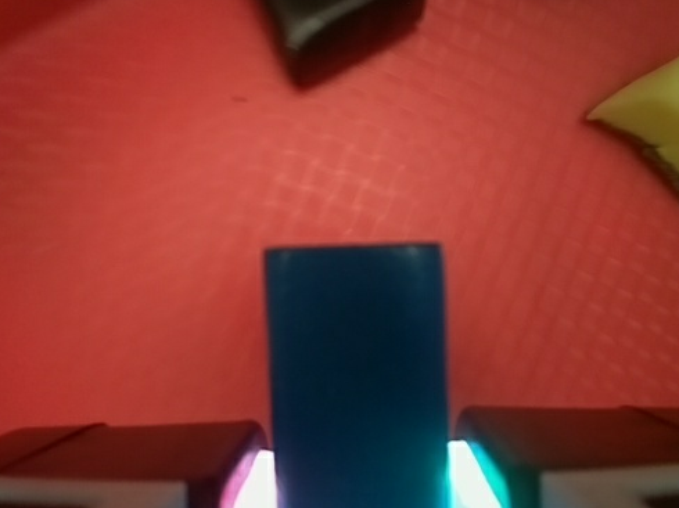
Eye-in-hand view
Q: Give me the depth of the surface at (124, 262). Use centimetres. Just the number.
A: 14.1
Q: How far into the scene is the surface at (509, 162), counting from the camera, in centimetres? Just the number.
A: 14.5
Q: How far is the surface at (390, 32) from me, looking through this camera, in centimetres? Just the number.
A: 13.5
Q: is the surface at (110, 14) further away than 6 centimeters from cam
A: Yes
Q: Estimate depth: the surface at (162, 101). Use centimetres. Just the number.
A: 13.9
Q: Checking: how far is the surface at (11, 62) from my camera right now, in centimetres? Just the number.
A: 13.6
